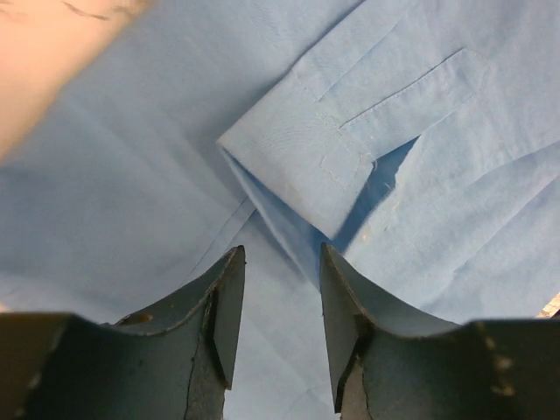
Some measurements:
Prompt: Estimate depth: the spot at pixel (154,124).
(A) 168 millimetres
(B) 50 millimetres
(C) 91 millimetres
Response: A

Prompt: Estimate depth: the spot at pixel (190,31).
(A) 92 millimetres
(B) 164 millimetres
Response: B

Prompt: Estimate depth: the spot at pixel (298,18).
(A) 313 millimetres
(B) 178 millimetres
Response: B

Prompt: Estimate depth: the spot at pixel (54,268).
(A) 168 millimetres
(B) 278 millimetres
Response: A

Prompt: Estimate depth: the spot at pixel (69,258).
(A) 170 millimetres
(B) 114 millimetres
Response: A

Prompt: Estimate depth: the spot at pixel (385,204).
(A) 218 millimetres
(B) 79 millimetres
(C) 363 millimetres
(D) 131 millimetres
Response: A

